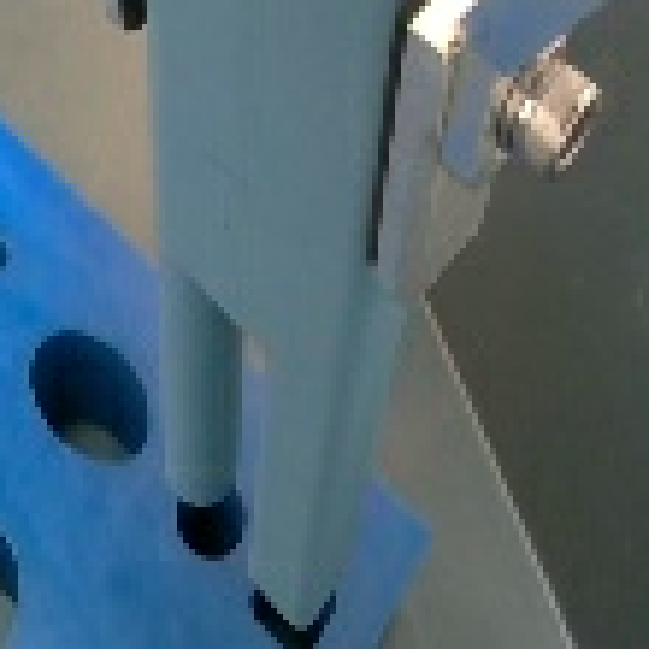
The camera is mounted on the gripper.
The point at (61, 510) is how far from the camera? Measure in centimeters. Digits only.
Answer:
28.6
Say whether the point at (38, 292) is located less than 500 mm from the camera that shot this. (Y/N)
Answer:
Y
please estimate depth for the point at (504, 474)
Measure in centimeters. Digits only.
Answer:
37.7
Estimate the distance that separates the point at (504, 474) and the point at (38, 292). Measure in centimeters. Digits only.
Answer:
19.0
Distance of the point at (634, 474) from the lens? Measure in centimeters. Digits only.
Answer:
33.0
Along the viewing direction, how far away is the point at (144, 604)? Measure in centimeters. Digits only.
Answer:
27.9
